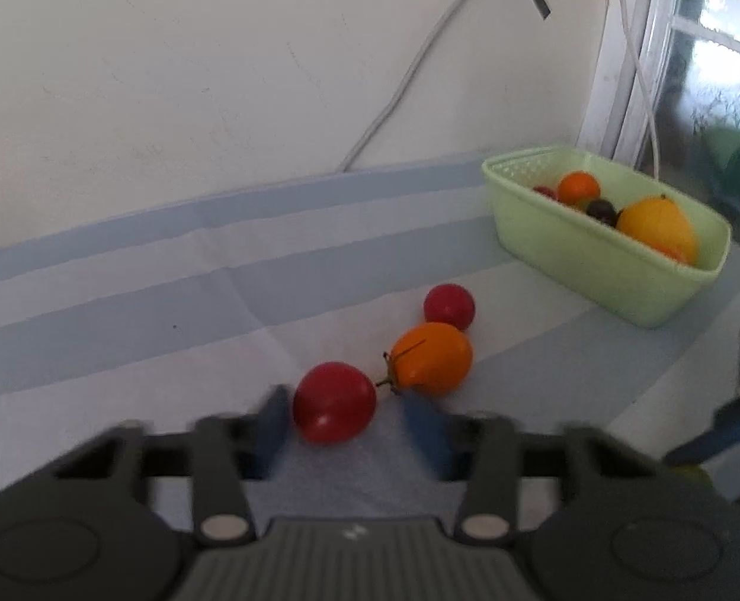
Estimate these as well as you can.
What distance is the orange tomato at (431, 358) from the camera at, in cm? Close to 16.6 cm.
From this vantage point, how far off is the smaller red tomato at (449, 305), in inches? Looks like 8.0 in.
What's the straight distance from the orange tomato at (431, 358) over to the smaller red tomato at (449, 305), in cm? I'd say 4.3 cm.
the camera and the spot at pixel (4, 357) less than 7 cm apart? no
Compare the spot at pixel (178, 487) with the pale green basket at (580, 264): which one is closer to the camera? The spot at pixel (178, 487) is closer to the camera.
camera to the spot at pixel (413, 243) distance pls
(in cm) The depth is 28.7 cm.
